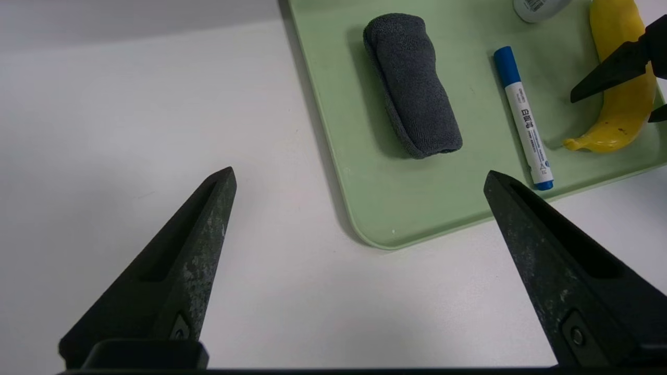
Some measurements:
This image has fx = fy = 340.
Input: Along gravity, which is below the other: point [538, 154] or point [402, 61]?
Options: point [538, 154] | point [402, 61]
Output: point [538, 154]
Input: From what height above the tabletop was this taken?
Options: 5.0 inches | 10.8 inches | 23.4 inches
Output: 10.8 inches
